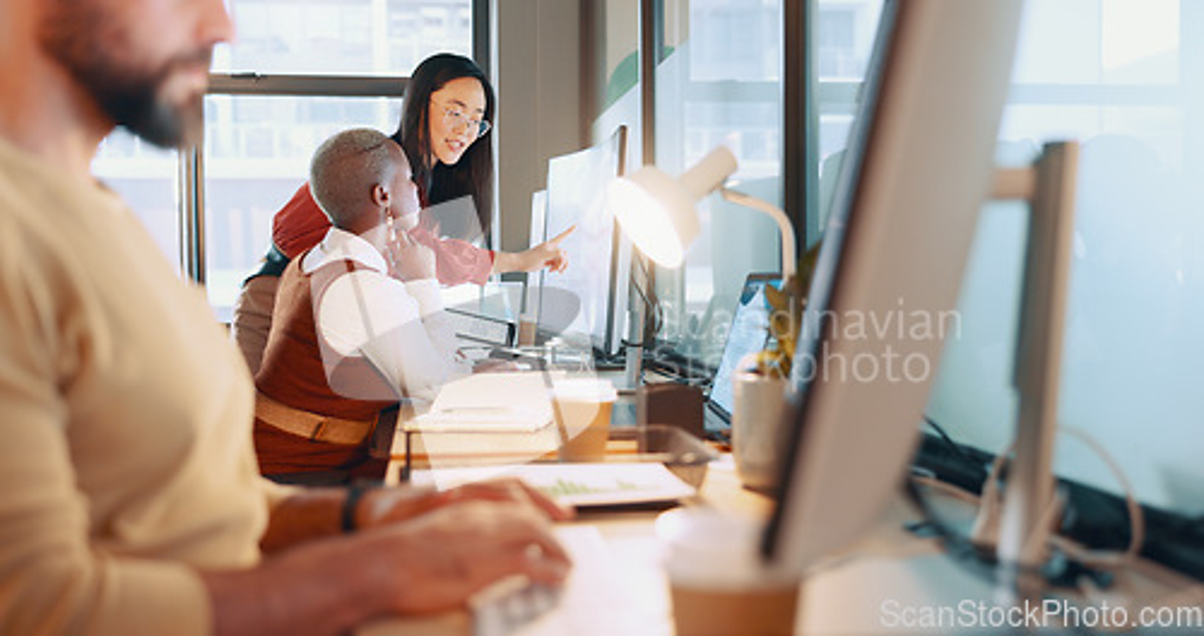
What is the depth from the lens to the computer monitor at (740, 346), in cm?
161.5
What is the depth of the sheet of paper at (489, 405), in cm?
160.6
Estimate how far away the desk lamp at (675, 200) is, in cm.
98.6
